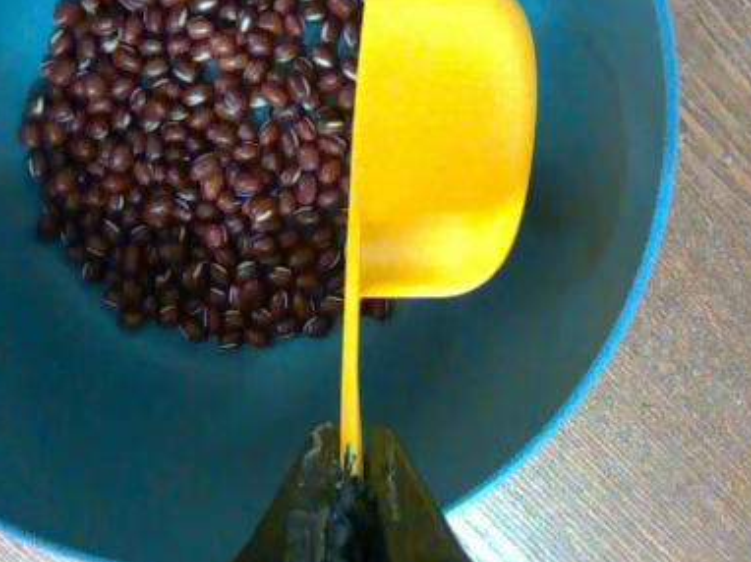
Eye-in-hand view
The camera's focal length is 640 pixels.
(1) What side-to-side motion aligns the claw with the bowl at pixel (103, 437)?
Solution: 6.0 centimeters left.
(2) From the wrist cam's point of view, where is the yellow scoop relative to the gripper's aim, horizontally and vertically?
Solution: 1.5 centimeters right / 4.8 centimeters up.
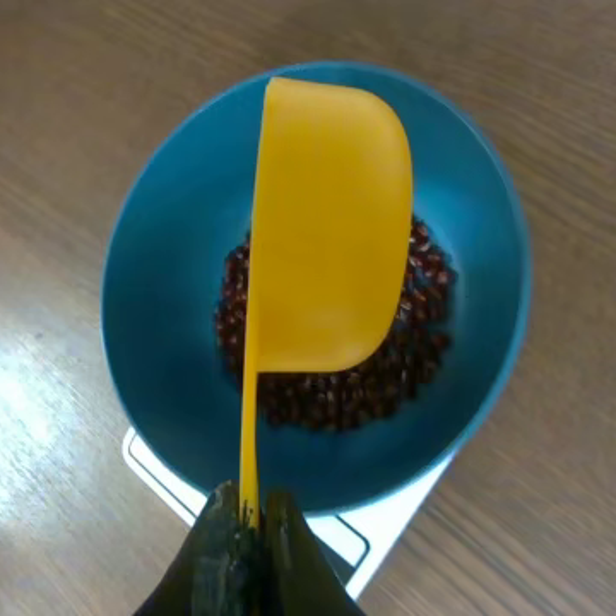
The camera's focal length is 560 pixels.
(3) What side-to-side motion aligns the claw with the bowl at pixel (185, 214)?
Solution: 3.6 centimeters left.
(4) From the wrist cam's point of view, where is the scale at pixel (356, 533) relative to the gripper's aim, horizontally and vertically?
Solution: 4.5 centimeters right / 13.3 centimeters down.
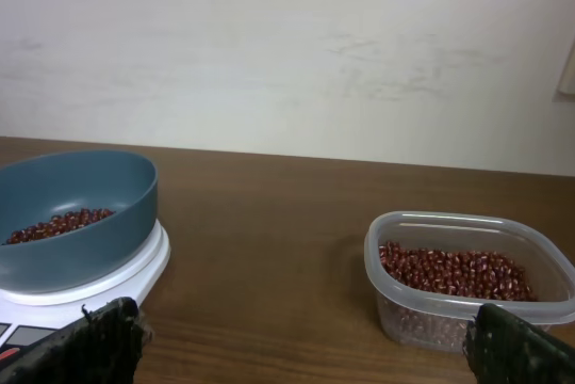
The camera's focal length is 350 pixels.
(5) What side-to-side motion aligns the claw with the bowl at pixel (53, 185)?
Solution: 27.3 centimeters left.
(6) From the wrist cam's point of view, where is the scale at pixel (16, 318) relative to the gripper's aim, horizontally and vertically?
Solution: 23.6 centimeters left / 13.6 centimeters down.
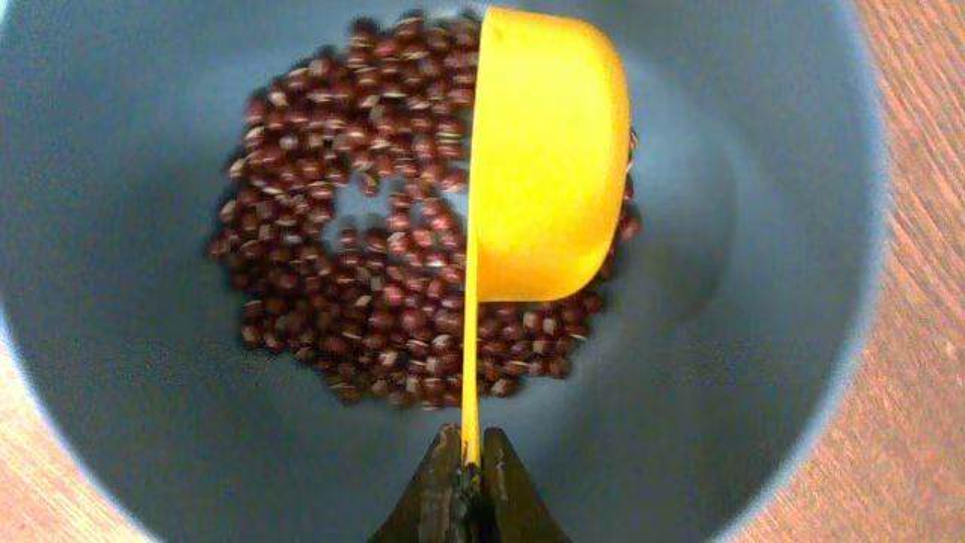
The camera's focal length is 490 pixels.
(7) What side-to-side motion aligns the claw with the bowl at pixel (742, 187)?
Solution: 7.8 centimeters right.
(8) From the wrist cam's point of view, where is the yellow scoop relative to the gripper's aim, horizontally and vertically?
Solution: 1.6 centimeters right / 5.7 centimeters up.
